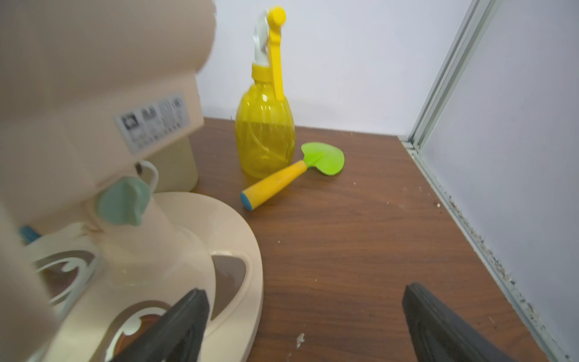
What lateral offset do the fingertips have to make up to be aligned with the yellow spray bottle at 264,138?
My estimate is 4.1 cm left.
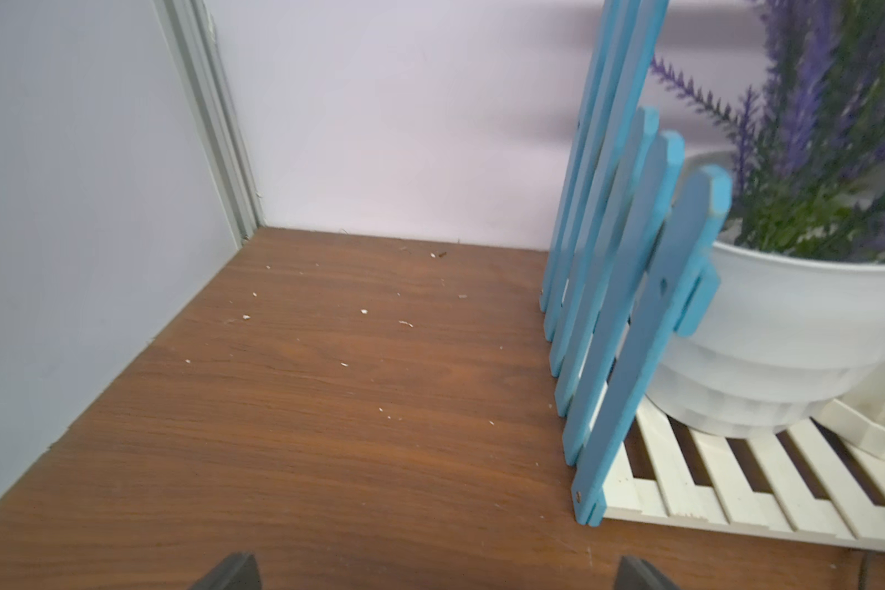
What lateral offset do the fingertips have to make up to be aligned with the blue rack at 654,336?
My estimate is 9.2 cm right.
